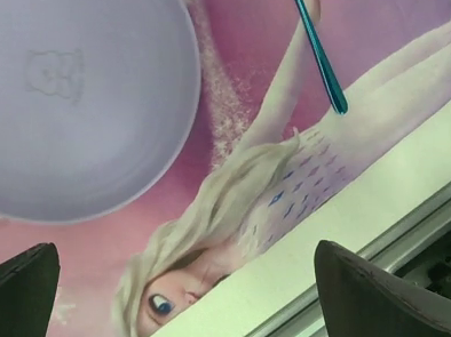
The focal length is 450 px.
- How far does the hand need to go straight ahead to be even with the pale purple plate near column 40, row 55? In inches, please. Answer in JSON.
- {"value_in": 7.4}
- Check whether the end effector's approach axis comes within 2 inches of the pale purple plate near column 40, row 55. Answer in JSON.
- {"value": false}
